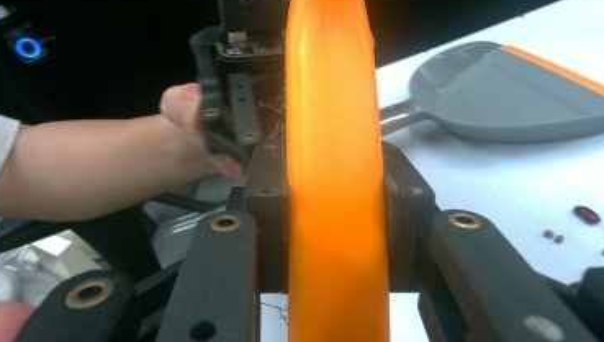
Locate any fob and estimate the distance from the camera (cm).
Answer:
Not visible
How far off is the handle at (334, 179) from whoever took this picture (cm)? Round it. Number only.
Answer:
8
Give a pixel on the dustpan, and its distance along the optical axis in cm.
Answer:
(516, 95), 34cm
